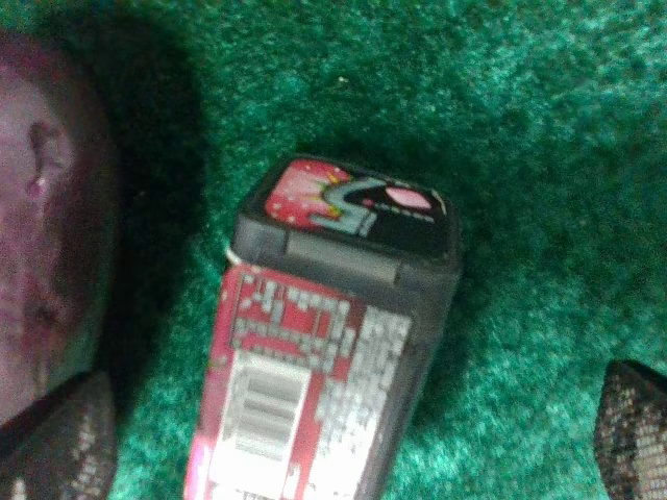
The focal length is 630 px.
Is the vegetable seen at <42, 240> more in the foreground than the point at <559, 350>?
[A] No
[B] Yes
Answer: [B]
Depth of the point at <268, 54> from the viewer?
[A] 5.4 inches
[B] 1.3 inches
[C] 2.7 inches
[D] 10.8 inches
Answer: [A]
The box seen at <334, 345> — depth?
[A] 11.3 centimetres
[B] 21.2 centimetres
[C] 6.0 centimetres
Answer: [A]
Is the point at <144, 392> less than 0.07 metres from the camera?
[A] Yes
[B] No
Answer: [B]
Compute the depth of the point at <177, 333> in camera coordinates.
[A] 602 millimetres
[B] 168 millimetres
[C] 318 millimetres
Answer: [B]
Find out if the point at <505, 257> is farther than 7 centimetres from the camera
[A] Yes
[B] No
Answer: [A]
